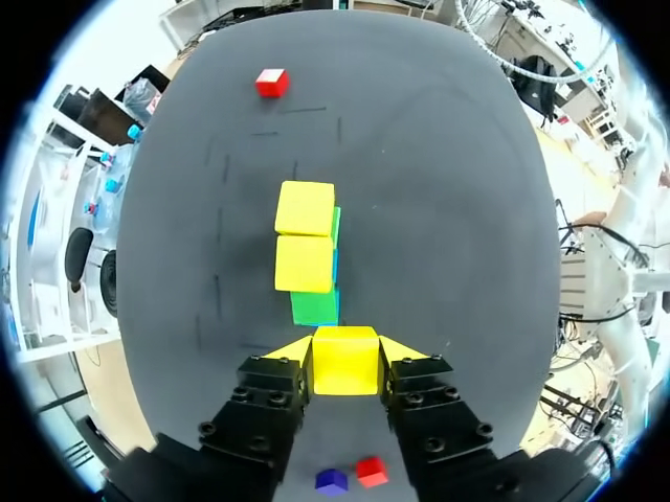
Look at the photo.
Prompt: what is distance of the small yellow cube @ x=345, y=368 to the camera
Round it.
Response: 9 cm.

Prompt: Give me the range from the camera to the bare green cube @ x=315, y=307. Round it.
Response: It's about 15 cm away.

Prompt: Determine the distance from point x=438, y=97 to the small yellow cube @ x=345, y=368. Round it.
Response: approx 33 cm

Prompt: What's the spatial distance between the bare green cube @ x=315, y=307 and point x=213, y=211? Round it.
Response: Best guess: 16 cm.

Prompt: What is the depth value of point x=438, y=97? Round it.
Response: About 23 cm from the camera.

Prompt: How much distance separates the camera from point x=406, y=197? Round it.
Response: Looks like 21 cm.

